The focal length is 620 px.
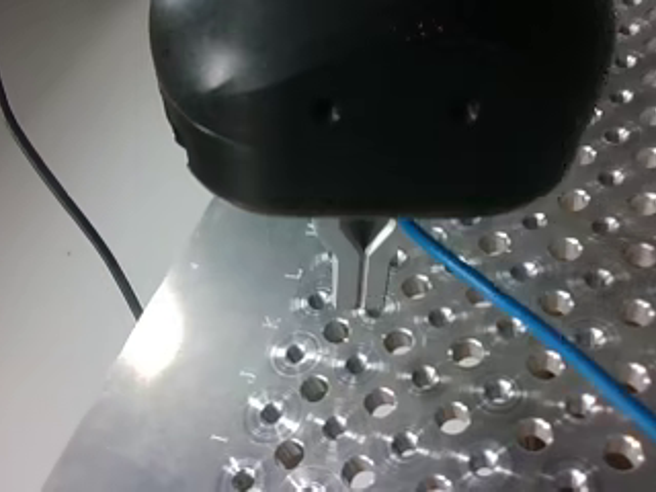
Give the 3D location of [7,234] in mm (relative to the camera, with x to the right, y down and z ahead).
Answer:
(-696, -24, 1343)

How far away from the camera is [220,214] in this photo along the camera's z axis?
0.786 feet

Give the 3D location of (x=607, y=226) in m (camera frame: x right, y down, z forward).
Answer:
(0.084, -0.006, 0.189)

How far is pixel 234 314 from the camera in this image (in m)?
0.206

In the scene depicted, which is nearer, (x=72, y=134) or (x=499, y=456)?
(x=499, y=456)

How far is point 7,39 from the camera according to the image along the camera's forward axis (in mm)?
2027

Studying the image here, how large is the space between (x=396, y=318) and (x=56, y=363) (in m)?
1.026

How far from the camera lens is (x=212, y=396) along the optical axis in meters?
0.187

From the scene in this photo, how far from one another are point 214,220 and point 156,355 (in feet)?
0.194

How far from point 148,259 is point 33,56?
108.6cm

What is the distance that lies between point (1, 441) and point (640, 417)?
1075mm

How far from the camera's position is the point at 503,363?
6.70 inches

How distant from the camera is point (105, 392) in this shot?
7.84 inches

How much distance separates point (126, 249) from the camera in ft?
3.913

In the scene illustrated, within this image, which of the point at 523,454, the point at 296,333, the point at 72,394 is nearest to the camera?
the point at 523,454

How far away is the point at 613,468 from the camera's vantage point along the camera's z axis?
14.7 centimetres

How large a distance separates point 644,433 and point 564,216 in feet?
0.234

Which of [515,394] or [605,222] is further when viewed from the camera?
[605,222]

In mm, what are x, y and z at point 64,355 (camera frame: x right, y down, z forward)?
(-460, 192, 1076)

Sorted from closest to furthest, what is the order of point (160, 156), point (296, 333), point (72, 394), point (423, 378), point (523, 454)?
point (523, 454) < point (423, 378) < point (296, 333) < point (72, 394) < point (160, 156)

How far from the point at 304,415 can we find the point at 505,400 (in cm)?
5.5

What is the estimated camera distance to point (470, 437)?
15.9cm

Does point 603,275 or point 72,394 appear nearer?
point 603,275
